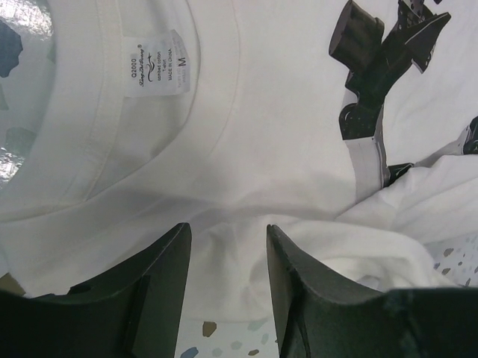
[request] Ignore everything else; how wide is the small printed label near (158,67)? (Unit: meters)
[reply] Maybe 0.030 m.
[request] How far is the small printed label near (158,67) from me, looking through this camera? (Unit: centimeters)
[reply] Somewhere near 14.3 cm.
